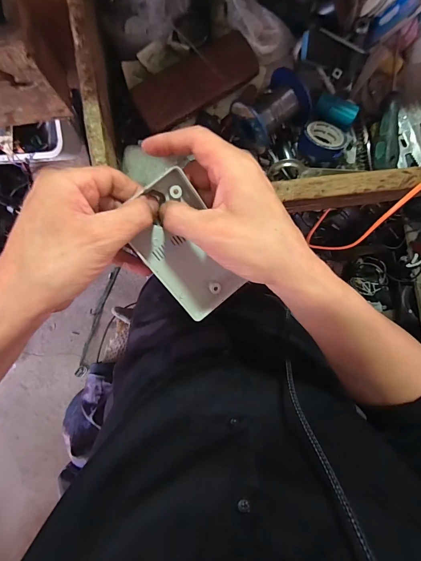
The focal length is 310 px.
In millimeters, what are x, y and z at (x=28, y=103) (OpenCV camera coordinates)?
(-198, -192, 340)

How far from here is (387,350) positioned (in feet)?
0.845

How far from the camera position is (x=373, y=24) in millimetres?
385

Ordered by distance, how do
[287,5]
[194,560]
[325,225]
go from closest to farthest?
[194,560]
[287,5]
[325,225]

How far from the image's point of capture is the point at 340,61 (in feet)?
1.263

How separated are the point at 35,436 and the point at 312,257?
109.5 centimetres

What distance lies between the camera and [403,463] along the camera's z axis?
0.834 feet

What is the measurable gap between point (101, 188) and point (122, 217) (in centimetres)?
3.8

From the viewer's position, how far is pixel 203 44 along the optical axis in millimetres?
361

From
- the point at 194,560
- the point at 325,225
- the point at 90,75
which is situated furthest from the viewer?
the point at 325,225

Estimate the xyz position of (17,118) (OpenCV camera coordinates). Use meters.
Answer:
(-0.230, -0.193, 0.373)

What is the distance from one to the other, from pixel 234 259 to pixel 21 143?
696mm

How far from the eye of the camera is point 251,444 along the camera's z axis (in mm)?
266

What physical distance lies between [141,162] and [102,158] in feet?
0.186

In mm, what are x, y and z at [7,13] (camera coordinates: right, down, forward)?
(-173, -228, 267)

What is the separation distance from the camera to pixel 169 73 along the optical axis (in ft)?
1.114

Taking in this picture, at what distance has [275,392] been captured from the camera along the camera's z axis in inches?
12.95

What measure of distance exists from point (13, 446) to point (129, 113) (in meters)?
1.052

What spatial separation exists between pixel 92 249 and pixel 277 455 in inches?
8.45

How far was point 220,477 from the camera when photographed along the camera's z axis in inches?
9.21

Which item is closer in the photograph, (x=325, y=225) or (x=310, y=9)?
(x=310, y=9)

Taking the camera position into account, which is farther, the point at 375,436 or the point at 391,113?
the point at 391,113
